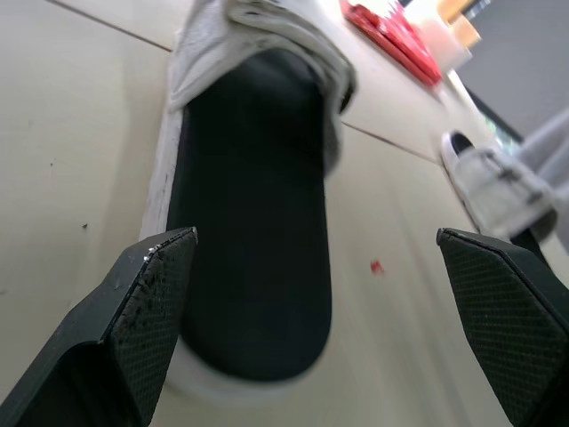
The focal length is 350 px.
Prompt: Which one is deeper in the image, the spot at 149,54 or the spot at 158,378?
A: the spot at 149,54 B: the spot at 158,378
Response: A

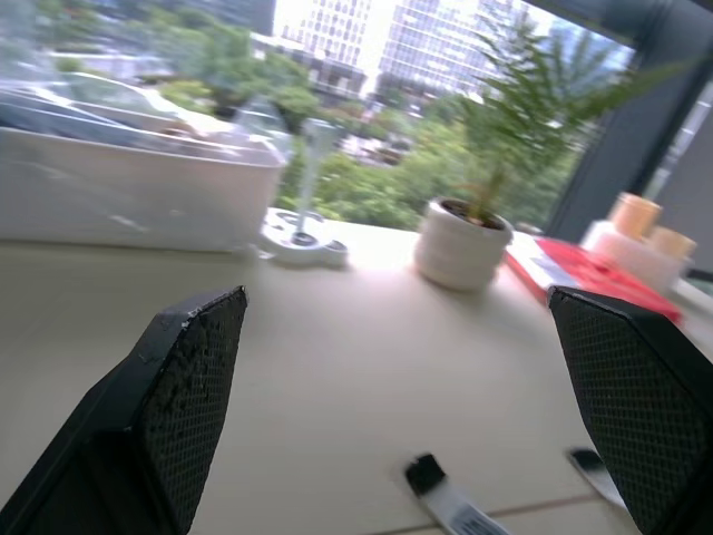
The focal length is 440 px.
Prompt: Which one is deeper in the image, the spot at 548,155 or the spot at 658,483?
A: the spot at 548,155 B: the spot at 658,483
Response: A

